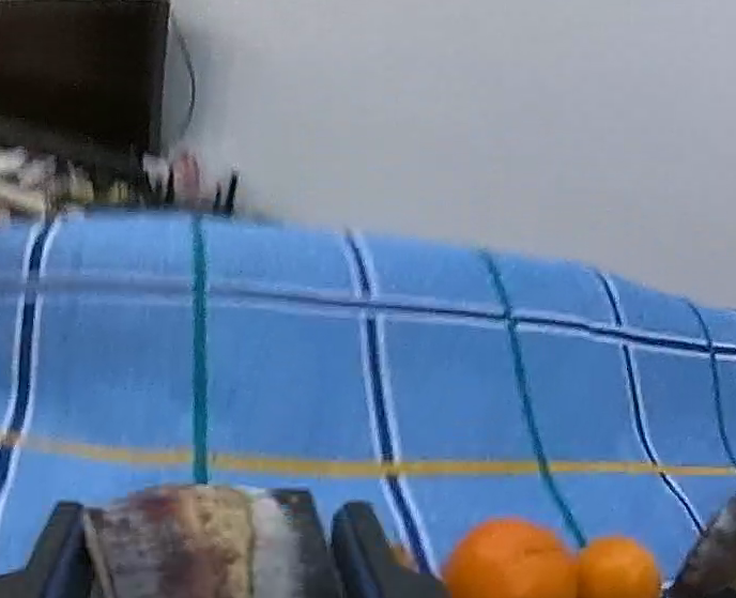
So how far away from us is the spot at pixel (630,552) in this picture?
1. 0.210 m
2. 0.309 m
1. 0.210 m
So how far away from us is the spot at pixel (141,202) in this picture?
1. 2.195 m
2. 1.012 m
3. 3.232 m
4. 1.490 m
4. 1.490 m
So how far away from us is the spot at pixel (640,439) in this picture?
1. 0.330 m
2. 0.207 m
1. 0.330 m
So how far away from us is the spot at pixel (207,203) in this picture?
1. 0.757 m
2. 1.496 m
2. 1.496 m
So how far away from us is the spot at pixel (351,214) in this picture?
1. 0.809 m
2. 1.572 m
2. 1.572 m
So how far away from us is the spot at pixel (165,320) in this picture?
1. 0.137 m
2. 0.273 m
2. 0.273 m
